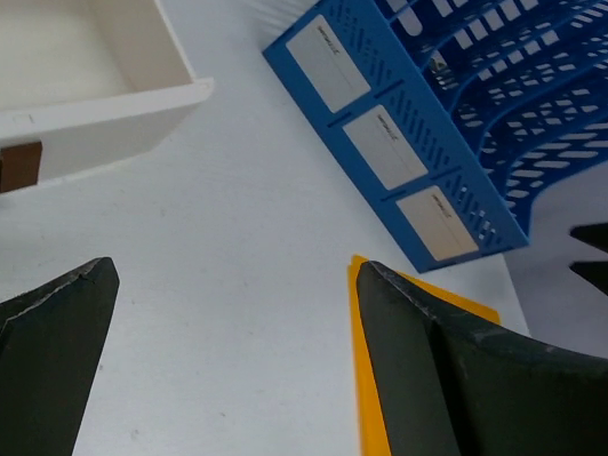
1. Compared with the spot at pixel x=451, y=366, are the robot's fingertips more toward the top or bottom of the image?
top
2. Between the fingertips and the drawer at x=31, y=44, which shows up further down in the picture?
the fingertips
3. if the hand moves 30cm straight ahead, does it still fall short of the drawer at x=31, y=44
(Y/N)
N
